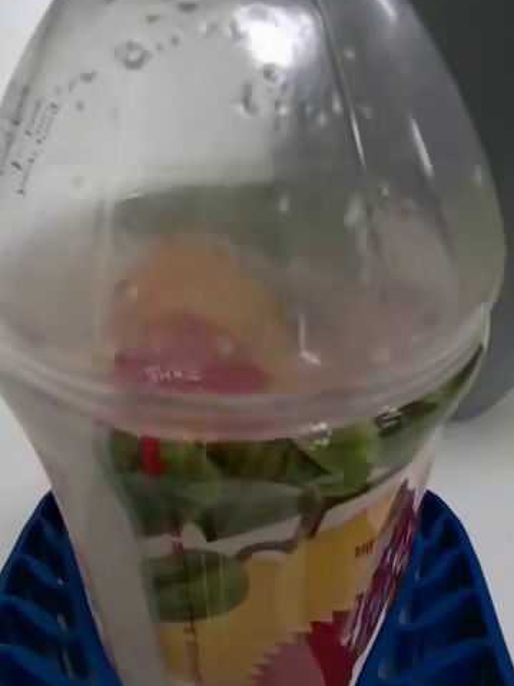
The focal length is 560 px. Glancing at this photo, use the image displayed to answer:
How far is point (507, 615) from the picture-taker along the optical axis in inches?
8.41

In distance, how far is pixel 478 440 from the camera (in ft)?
0.88

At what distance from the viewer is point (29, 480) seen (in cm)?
20.2

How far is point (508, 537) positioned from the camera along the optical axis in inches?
9.30

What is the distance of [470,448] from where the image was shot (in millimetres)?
263

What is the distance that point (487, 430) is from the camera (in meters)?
0.27

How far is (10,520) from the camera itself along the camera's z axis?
0.631 ft

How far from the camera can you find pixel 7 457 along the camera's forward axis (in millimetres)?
205

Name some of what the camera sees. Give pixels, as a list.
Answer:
- bottle (245, 315)
